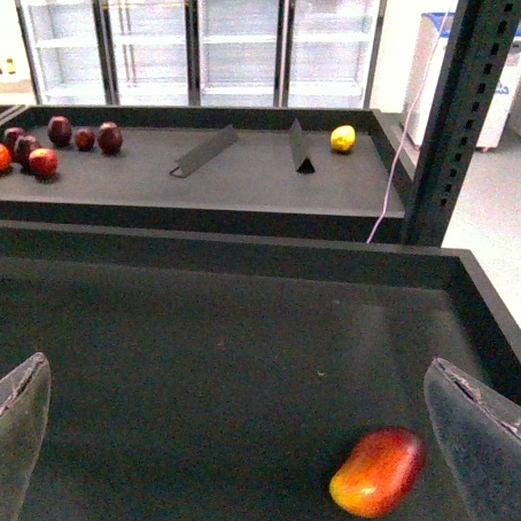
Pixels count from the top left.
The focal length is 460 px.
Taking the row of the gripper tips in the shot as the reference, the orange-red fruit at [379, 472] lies below it.
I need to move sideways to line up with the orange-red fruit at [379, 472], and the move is 167 mm right.
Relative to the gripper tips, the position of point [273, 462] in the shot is lower.
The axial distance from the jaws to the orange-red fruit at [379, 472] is 211 mm.
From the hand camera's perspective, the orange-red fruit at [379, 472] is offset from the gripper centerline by 324 mm down.
